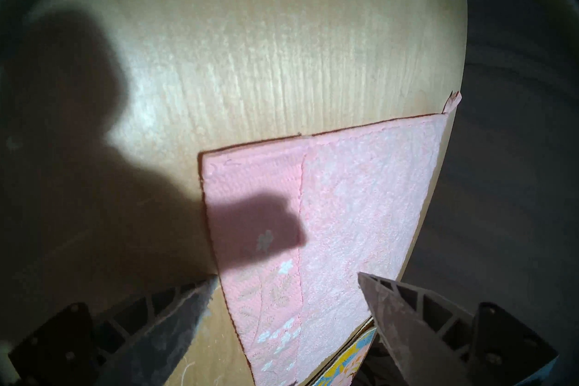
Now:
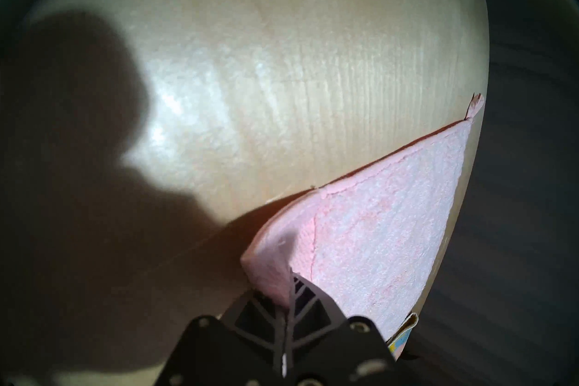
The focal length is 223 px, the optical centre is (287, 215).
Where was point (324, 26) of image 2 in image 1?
[204, 2]
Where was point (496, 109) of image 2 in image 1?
[475, 111]
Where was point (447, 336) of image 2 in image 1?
hidden
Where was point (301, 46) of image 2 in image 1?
[169, 26]
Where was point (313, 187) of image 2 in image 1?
moved
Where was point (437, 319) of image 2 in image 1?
hidden
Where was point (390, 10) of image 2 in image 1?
out of view
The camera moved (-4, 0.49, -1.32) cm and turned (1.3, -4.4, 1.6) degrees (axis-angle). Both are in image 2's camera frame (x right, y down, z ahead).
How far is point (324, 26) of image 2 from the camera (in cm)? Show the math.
Match in image 1: (204, 2)
Lens distortion: too large to triangulate
Depth ~ 7.9 cm
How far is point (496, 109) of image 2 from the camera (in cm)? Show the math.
Match in image 1: (475, 111)
Lens distortion: too large to triangulate
Depth ~ 64.1 cm
